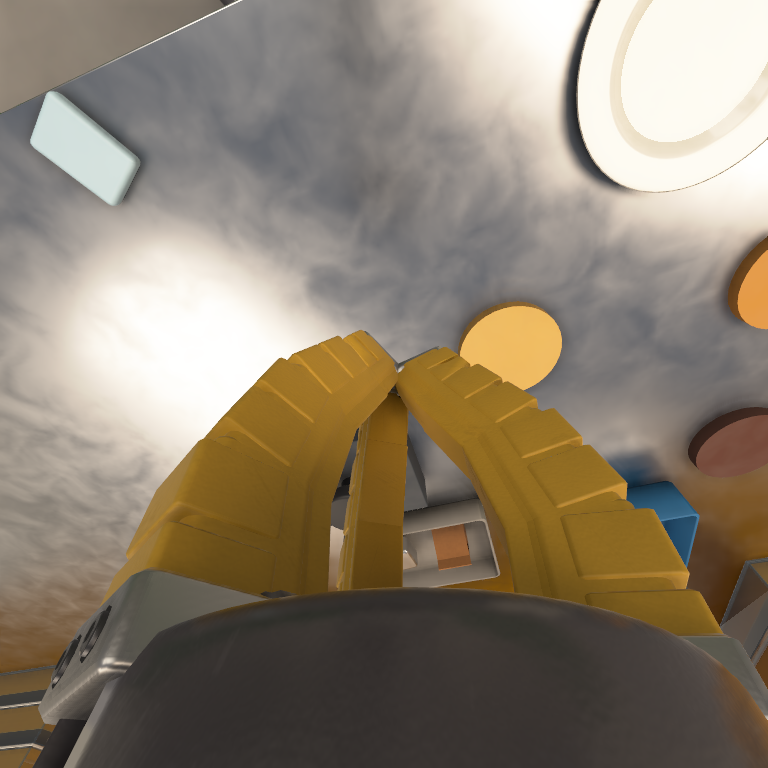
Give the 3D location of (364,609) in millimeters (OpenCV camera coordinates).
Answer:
(-2, 18, 29)

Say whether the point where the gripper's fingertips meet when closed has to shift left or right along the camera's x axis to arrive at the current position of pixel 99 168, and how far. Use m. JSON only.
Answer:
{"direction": "left", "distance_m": 0.241}

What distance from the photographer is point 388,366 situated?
12.1cm

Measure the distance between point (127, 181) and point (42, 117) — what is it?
6.5 cm

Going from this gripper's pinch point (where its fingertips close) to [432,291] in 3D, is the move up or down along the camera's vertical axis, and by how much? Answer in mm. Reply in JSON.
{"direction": "up", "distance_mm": 94}

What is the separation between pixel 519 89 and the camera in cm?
29.1

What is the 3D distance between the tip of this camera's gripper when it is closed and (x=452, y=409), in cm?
3.9

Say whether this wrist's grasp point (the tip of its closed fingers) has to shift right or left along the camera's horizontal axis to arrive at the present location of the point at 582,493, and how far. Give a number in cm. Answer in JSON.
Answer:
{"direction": "right", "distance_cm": 3.4}

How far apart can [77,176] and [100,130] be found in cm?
4.4

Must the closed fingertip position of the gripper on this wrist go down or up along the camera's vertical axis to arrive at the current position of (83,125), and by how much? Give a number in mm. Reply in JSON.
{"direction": "up", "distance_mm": 203}

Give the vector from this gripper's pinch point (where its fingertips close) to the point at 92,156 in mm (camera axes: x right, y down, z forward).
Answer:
(-243, -186, 169)

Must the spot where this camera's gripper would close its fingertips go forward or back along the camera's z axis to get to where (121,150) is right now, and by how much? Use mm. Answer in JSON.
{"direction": "forward", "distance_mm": 168}

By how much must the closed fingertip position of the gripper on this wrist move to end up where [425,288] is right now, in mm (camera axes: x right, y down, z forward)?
(39, -97, 244)

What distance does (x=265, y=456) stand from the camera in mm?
60

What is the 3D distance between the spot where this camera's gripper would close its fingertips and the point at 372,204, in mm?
259

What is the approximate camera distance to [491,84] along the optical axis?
0.289 m

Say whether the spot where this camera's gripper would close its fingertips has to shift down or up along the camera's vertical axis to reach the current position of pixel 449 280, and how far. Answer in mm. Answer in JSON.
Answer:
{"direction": "up", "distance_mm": 104}

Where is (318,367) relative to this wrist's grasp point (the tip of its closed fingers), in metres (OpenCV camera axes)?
(-0.019, -0.003, -0.047)

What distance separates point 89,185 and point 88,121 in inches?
1.88

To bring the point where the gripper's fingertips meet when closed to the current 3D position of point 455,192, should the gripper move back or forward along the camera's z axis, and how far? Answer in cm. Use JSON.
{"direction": "forward", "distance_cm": 19.5}
